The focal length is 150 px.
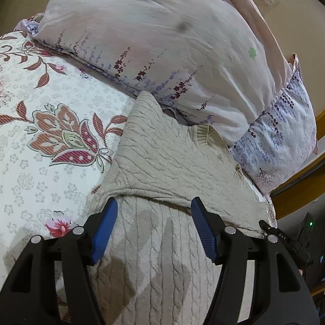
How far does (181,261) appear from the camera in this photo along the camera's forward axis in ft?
0.424

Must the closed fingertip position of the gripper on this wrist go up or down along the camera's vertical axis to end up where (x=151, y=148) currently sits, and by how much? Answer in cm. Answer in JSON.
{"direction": "up", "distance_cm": 5.1}

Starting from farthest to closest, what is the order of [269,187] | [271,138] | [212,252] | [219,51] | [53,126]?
[269,187], [271,138], [219,51], [53,126], [212,252]

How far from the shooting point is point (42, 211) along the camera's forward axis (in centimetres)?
8.0

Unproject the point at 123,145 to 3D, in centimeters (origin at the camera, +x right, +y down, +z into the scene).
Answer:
(-3.8, -1.7, 15.0)

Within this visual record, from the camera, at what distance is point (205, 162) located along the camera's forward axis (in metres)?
0.266

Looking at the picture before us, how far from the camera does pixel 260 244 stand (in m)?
0.065

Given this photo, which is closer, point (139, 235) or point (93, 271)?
point (93, 271)

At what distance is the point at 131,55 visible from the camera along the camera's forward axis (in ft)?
0.590

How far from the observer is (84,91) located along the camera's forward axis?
172 millimetres

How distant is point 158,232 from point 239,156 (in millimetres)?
373

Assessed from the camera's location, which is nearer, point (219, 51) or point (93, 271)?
point (93, 271)

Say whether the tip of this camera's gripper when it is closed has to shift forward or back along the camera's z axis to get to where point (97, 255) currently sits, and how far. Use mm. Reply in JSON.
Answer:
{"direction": "back", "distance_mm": 64}

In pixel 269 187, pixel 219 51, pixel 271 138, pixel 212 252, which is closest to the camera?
pixel 212 252

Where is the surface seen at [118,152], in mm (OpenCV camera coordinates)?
(-42, -10, 144)

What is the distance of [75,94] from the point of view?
6.20 inches

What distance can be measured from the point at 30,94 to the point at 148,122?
15.0cm

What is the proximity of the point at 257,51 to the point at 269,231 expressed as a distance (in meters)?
0.395

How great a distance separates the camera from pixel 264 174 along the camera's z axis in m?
0.471

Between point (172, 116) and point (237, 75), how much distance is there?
0.478 ft

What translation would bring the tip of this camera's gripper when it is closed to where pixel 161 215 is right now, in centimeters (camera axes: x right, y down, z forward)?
(0.6, 1.6, 1.6)

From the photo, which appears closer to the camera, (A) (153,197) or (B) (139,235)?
(B) (139,235)

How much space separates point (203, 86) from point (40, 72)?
0.249 meters

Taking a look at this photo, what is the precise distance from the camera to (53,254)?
54mm

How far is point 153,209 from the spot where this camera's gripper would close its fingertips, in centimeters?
1.6

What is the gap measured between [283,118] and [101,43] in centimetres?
48.7

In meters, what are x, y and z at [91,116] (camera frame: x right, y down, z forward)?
(-0.082, -0.055, 0.160)
